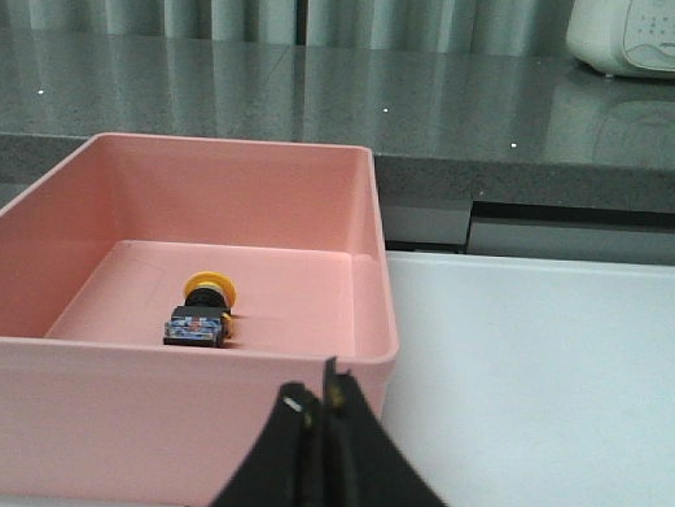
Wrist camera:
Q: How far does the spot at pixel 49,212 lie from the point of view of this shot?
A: About 17.7 inches.
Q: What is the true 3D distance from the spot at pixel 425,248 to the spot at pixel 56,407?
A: About 15.7 inches.
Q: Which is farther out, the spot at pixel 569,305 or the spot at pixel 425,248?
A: The spot at pixel 425,248.
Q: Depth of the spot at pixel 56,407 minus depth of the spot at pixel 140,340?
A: About -6.1 inches.
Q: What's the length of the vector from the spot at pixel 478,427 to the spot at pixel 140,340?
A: About 9.2 inches.
